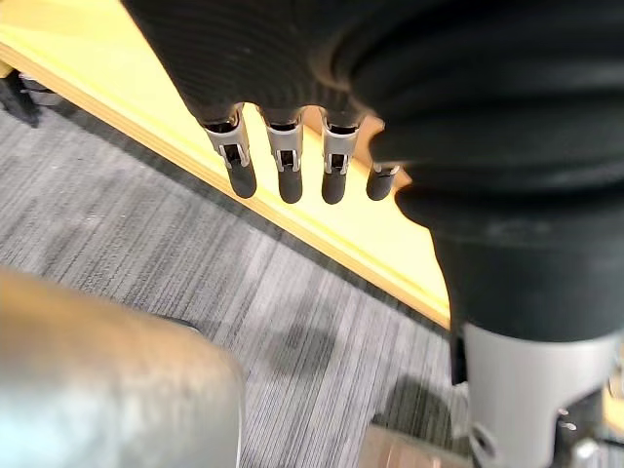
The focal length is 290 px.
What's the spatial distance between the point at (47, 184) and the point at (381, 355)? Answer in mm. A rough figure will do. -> 651mm
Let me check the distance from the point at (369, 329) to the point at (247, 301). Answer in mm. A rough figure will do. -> 261mm
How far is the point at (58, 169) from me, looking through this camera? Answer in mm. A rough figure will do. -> 452mm
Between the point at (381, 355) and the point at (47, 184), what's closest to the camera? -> The point at (47, 184)
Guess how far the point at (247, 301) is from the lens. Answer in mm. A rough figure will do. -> 523mm
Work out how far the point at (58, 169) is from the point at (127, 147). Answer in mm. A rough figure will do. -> 100mm
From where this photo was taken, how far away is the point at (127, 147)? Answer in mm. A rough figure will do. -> 494mm
